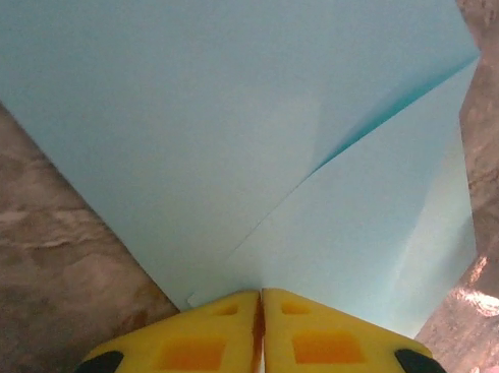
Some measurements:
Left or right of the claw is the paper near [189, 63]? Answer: left
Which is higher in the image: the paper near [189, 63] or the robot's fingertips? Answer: the paper near [189, 63]
